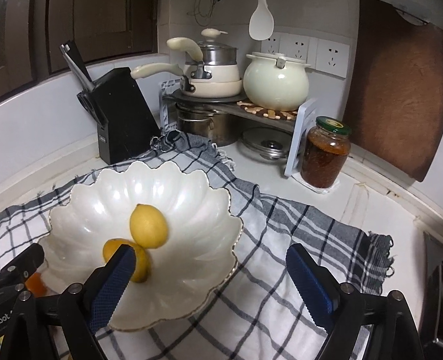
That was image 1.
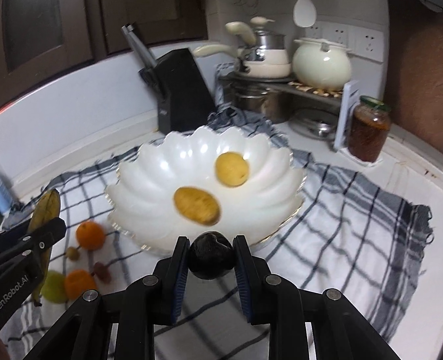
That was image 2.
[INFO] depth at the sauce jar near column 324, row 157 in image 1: 38.3 centimeters.
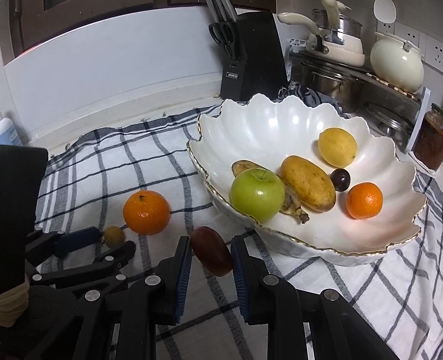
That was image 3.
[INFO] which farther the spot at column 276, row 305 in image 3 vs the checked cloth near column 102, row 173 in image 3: The checked cloth near column 102, row 173 in image 3.
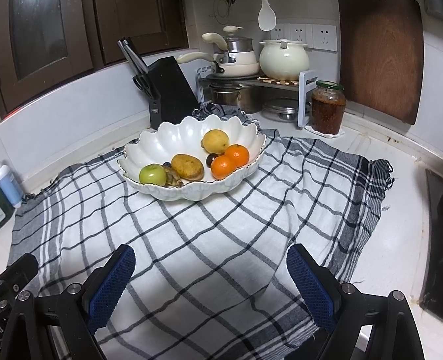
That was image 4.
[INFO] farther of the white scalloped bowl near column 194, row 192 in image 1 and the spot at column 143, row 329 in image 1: The white scalloped bowl near column 194, row 192 in image 1.
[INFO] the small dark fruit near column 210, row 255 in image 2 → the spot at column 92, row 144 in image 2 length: 53.7 centimeters.
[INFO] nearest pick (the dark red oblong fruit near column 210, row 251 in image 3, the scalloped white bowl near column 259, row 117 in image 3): The dark red oblong fruit.
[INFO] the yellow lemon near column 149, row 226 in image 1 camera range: 25.0 centimeters.
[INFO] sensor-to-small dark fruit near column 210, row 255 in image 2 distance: 10.4 centimeters.
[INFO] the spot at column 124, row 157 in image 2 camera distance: 46.3 centimeters.
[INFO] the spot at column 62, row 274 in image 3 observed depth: 9.0 centimeters.
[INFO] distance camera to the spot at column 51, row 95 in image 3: 30.2 centimeters.
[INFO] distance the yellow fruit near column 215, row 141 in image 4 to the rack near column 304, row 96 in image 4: 29.1 centimeters.
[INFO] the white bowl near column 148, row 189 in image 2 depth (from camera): 33.7 centimeters.
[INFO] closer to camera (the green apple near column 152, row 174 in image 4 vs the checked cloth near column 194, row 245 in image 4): The checked cloth.
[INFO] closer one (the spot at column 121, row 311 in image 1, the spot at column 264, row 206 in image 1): The spot at column 121, row 311 in image 1.
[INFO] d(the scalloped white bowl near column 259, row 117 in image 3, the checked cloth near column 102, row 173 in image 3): 26.1 centimeters.
